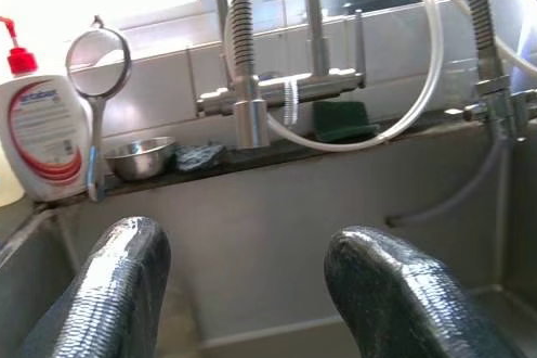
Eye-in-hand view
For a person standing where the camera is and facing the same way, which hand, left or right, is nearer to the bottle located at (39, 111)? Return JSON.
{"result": "left"}
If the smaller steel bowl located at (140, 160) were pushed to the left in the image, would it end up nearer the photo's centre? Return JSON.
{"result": "no"}
